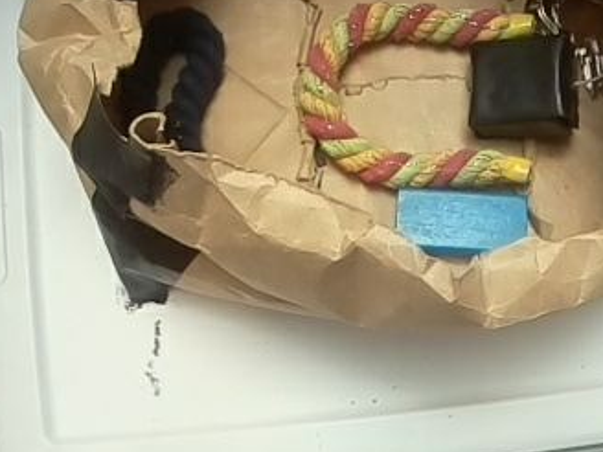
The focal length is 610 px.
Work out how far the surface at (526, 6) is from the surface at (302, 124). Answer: 12.8 centimetres
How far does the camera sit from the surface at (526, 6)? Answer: 30.9 centimetres
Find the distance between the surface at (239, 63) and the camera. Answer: 32.7 centimetres
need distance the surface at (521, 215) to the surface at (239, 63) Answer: 16.2 centimetres
